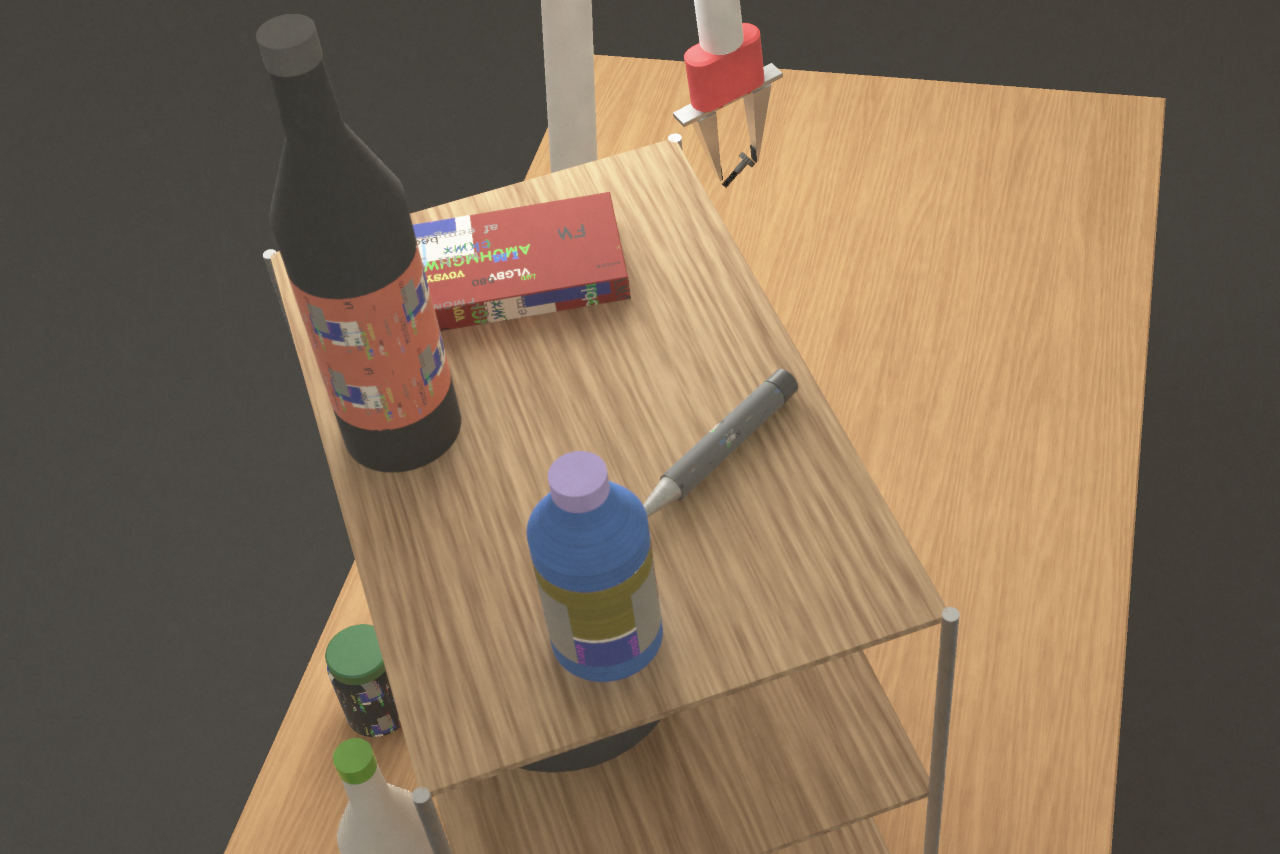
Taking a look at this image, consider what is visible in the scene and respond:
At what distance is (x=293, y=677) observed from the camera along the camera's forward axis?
262.1cm

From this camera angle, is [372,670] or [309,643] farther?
[309,643]

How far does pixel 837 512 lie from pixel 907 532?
0.746 meters

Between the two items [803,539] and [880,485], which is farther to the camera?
[880,485]

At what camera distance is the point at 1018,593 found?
1649mm

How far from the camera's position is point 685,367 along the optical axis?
3.526 ft

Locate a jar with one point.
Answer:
(362, 681)

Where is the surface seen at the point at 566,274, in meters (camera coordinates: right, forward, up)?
(-0.049, 1.113, 0.102)

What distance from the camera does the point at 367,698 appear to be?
1.549 meters

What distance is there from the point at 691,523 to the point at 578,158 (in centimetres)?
51.7

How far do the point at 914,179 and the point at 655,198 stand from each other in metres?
0.959

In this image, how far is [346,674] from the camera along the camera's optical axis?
1.529 m

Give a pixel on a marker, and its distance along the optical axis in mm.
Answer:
[722, 440], 1007 mm

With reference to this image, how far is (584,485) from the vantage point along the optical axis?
0.831 m

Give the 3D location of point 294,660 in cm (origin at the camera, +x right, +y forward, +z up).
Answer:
(-54.9, 264.3, -37.1)

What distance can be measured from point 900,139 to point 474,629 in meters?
1.345

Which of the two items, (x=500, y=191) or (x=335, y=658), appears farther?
(x=335, y=658)

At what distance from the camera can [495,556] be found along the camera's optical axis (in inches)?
38.81

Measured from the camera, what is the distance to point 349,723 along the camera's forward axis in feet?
5.254
